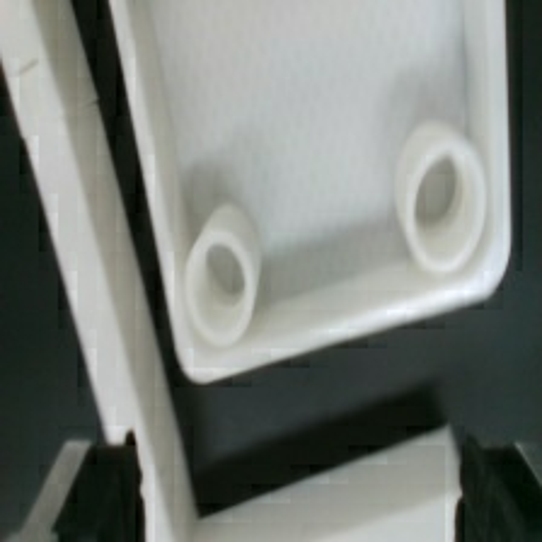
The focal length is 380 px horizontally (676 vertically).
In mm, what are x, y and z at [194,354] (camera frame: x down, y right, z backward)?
(24, -39, -186)

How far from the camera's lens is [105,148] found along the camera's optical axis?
19.4 cm

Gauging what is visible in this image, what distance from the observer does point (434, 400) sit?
212 millimetres

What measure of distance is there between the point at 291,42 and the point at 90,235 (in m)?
0.11

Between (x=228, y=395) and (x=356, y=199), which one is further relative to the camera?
(x=228, y=395)

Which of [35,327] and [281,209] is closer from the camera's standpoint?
[281,209]

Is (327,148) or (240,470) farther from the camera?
(240,470)

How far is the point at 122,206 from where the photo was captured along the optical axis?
0.20 meters

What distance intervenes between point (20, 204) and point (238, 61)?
130mm

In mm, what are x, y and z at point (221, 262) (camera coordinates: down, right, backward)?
(-1, -29, -206)

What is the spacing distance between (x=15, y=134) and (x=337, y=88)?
0.17 m

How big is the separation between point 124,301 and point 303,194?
0.310 ft

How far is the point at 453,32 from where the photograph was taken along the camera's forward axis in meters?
0.17

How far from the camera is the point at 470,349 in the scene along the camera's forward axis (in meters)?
0.20

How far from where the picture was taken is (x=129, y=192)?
20.2 cm

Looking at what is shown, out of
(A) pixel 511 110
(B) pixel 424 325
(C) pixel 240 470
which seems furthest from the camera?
(C) pixel 240 470

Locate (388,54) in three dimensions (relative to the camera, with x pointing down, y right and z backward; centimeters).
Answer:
(-5.6, 5.3, -18.0)

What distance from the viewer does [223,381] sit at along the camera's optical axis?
22.0cm

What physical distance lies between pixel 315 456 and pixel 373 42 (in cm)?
13.2

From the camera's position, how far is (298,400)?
219 mm

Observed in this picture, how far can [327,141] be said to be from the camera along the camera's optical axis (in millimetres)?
190

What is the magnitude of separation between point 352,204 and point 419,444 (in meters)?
0.09

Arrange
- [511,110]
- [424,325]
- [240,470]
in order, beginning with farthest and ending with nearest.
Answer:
1. [240,470]
2. [424,325]
3. [511,110]
